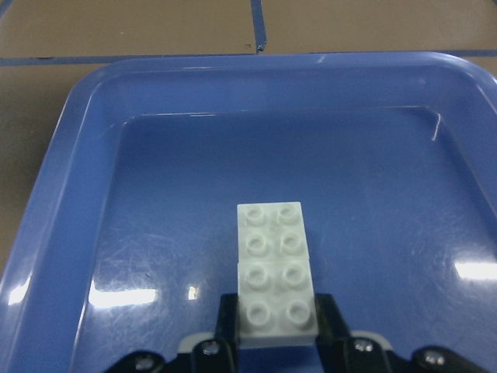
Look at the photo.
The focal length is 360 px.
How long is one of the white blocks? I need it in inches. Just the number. 2.6
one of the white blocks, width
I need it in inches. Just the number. 1.3
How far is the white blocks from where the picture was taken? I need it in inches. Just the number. 6.4
